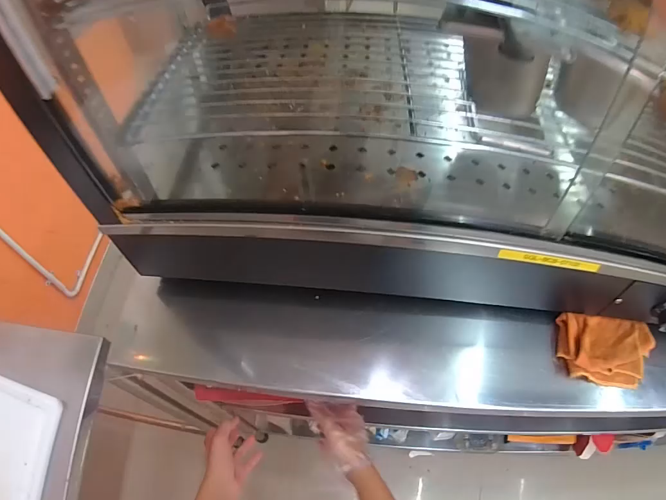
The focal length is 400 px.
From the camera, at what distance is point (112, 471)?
0.98 meters

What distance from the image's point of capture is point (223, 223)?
36.2cm

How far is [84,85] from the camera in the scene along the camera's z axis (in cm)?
28.0

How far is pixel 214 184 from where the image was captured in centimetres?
38.6

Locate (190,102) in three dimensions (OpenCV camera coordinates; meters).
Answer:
(-0.179, -0.199, 0.470)

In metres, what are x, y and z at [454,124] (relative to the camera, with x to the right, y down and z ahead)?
(0.142, -0.150, 0.434)

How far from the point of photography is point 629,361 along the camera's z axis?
14.98 inches

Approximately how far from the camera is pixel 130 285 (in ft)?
4.98

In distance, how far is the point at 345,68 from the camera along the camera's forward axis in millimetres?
505

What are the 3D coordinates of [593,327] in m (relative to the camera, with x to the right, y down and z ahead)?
(0.319, 0.078, 0.401)

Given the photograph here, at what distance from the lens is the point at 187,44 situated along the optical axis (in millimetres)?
445

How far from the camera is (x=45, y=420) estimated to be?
359mm
